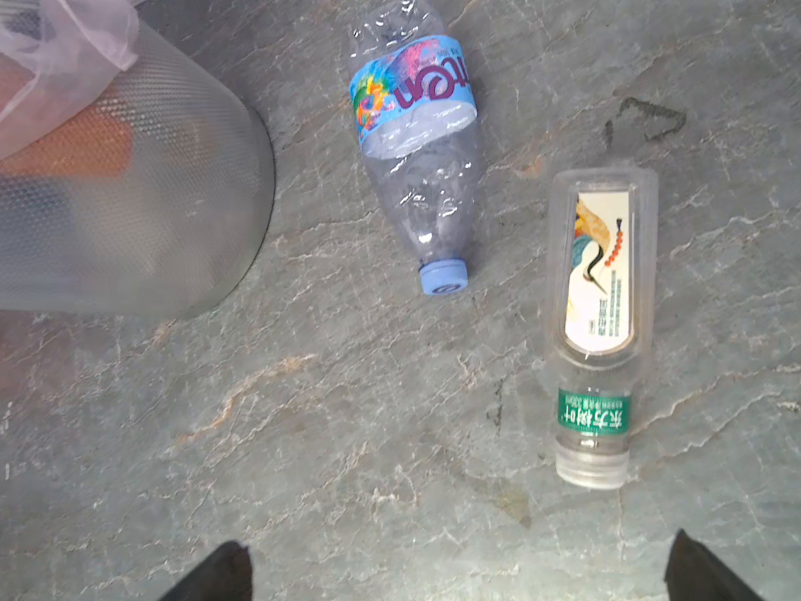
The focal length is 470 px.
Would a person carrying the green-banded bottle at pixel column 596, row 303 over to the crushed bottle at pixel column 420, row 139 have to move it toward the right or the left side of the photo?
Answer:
left
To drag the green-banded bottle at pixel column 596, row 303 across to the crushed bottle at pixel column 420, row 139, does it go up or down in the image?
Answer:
up
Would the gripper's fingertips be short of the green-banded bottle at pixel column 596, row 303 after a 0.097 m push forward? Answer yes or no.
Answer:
Yes.
